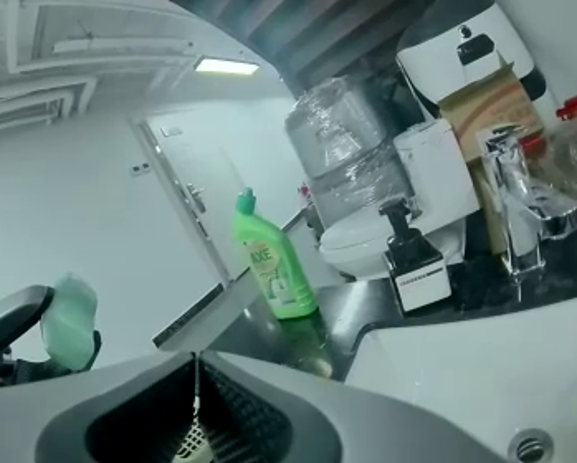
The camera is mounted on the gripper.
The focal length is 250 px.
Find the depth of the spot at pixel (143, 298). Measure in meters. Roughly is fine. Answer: 1.75 m.
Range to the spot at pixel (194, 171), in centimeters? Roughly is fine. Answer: 251 cm.
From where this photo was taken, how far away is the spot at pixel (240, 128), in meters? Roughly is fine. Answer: 3.40 m.
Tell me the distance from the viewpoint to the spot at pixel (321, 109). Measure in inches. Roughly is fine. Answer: 51 in.
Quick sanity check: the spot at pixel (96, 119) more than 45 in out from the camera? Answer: Yep.
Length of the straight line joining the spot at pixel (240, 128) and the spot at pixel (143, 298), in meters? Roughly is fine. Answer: 2.68 m.
